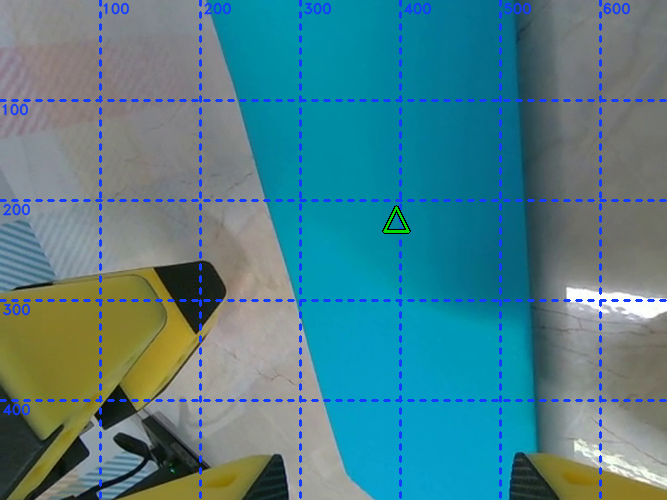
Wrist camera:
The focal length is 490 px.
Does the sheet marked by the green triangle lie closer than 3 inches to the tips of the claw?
yes
